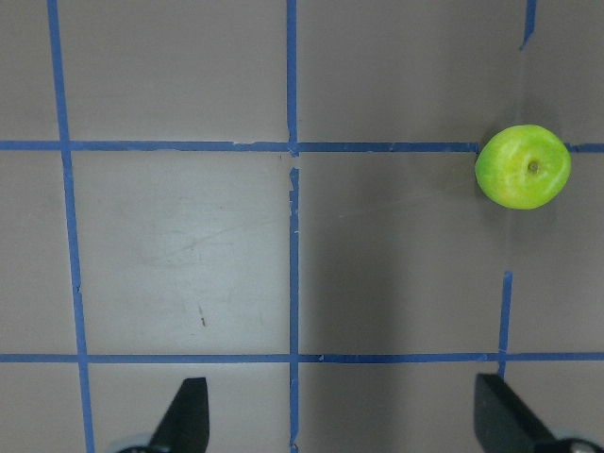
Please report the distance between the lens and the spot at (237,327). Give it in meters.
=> I'd say 0.492 m.
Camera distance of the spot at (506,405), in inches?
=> 4.8 in, roughly.
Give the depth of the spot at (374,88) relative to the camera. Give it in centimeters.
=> Maybe 45.2 cm.
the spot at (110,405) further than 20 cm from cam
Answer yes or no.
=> yes
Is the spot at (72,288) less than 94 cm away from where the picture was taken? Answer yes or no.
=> yes
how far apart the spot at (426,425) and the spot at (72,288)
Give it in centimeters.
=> I'd say 43.4 cm.
